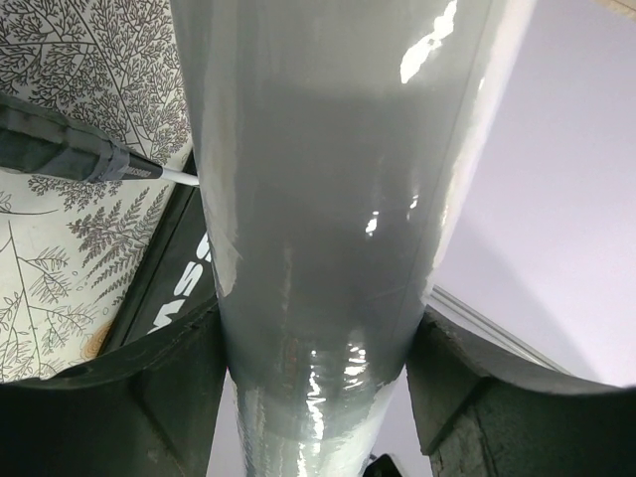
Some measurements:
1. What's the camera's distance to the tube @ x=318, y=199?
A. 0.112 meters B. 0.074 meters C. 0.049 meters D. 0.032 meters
B.
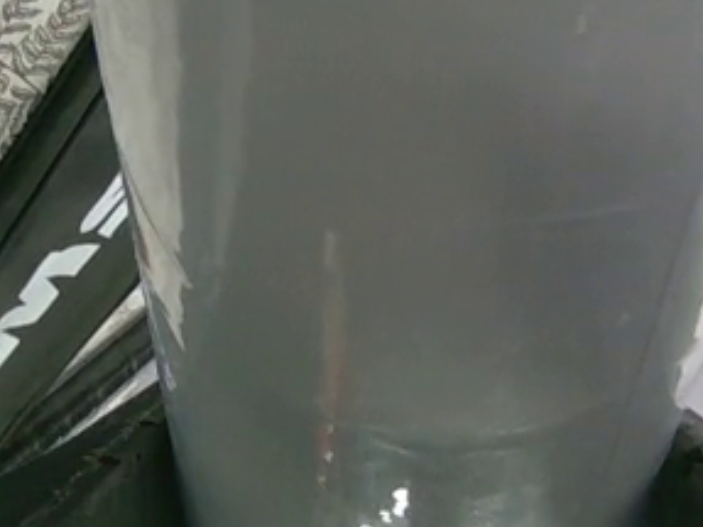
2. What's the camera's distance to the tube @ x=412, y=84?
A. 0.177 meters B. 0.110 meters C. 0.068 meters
C.
